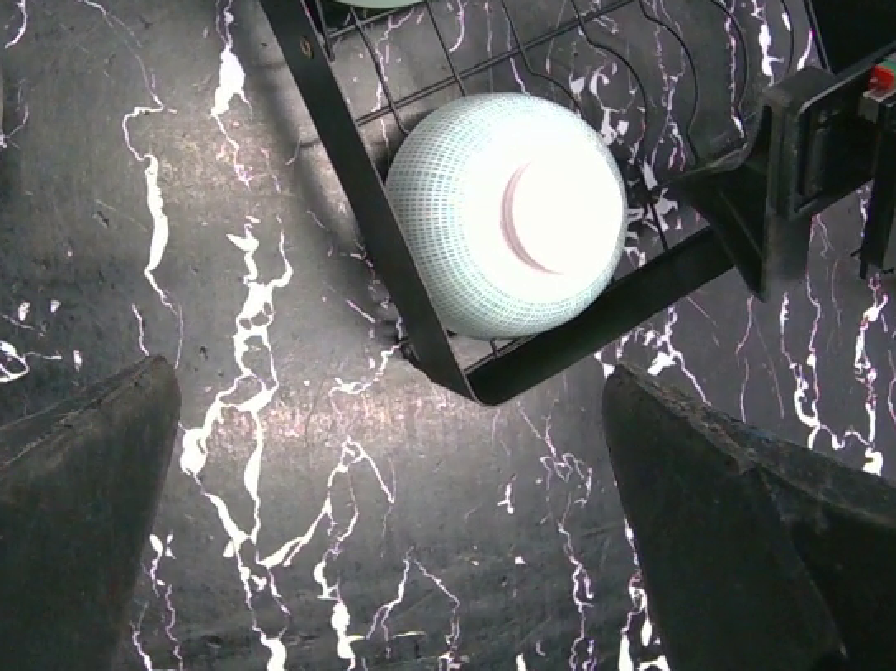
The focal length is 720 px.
How far do the arm's fingertips sit from the bowl @ [507, 193]?
Options: 0.135 m | 0.241 m
0.135 m
How far do the arm's fingertips sit from the dish rack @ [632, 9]?
Options: 0.587 m | 1.136 m | 0.303 m | 2.200 m
0.303 m
